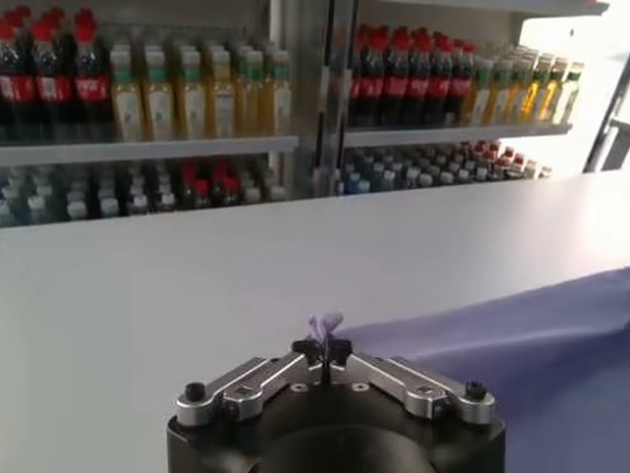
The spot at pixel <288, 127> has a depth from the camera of 109 centimeters.
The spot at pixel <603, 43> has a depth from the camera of 148 centimeters.
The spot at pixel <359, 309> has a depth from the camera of 40 centimeters.
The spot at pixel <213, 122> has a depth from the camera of 102 centimeters.
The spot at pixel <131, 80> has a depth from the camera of 91 centimeters.
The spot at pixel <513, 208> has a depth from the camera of 64 centimeters.
